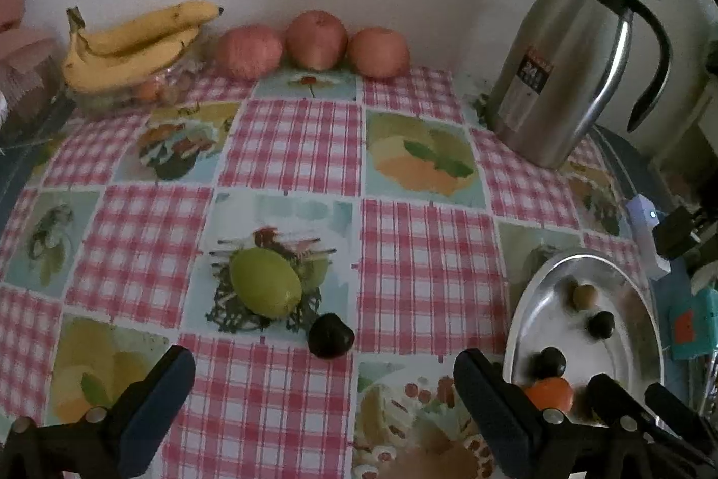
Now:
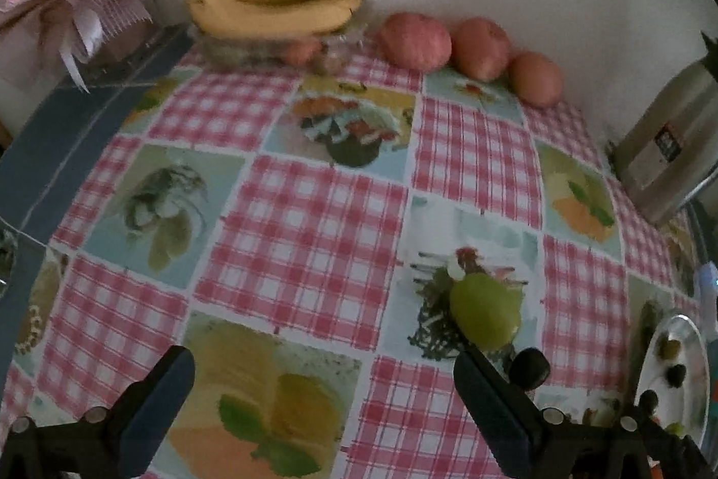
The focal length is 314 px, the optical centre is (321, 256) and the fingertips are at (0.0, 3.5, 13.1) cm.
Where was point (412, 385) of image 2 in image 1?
[211, 356]
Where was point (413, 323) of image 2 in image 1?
[210, 302]
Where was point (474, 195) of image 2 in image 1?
[278, 179]
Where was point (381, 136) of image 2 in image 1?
[199, 148]
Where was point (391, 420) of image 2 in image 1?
[196, 388]
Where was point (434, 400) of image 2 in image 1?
[233, 370]
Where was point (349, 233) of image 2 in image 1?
[163, 235]
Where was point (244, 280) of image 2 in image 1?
[93, 284]
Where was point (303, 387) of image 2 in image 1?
[129, 361]
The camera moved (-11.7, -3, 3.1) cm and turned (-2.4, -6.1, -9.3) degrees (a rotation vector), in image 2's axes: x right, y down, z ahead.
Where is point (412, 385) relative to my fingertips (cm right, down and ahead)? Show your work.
In image 1: (211, 356)
Lens distortion: too large to triangulate
Estimated depth ≈ 17.2 cm
Right of the camera ≈ 5.5 cm
Down from the camera ≈ 7.8 cm
From the fingertips = (right, down, depth) − fingertips = (5.5, 7.8, 17.2) − (0.0, 3.5, 13.1) = (5.5, 4.3, 4.1) cm
Between the fingers? no
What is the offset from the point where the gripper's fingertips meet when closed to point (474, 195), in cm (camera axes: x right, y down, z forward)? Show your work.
In image 1: (278, 179)
Lens distortion: too large to triangulate
Estimated depth ≈ 22.2 cm
Right of the camera ≈ 12.0 cm
Down from the camera ≈ -4.7 cm
From the fingertips = (right, down, depth) − fingertips = (12.0, -4.7, 22.2) − (0.0, 3.5, 13.1) = (12.0, -8.2, 9.1) cm
Between the fingers? no
